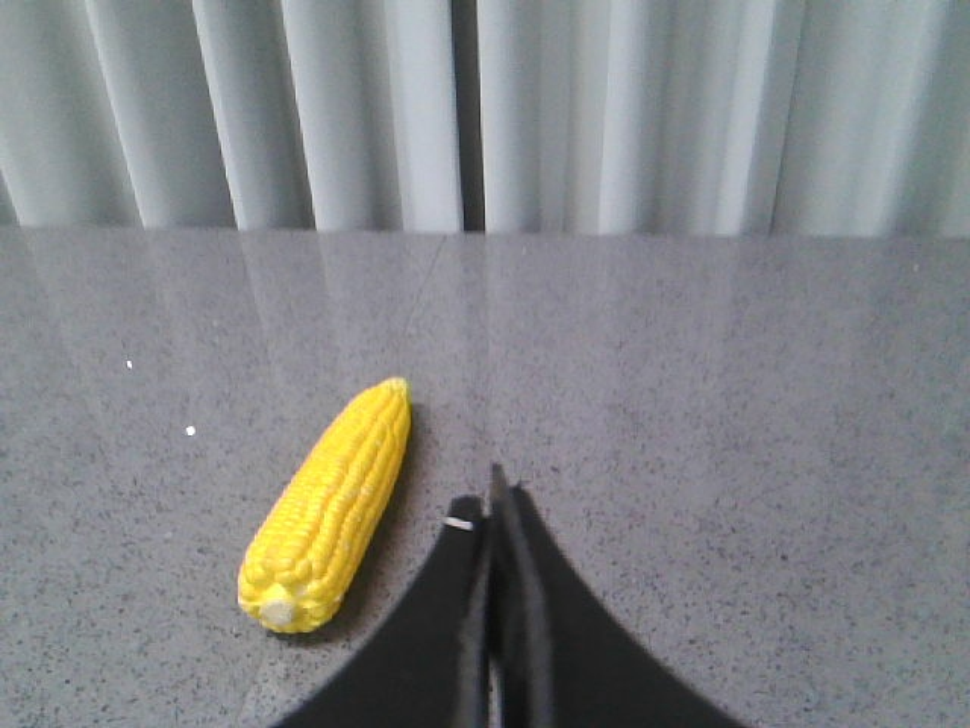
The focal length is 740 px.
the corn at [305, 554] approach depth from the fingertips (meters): 0.171
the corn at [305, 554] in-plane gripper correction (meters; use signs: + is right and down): (-0.079, +0.125)
